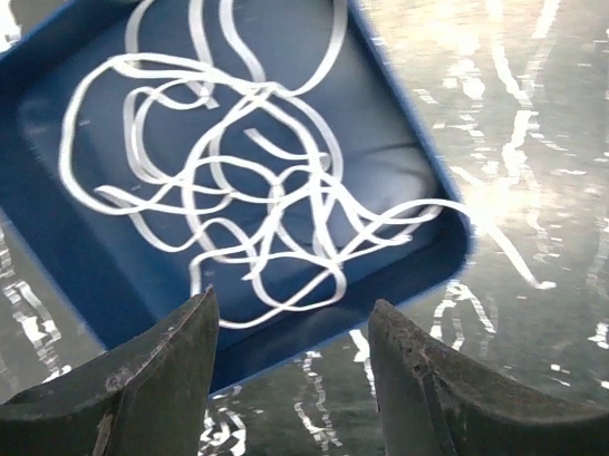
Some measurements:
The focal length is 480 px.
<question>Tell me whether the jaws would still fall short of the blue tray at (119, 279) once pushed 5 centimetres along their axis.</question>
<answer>yes</answer>
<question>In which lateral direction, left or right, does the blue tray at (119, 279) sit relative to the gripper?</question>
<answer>left</answer>
